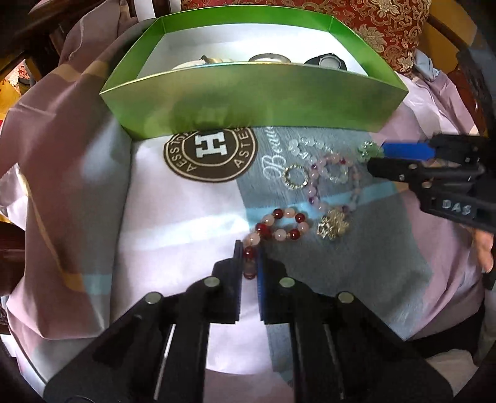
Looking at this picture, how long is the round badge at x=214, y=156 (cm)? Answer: It comes to about 7.8 cm.
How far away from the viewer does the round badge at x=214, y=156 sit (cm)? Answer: Somewhere near 15.6 cm.
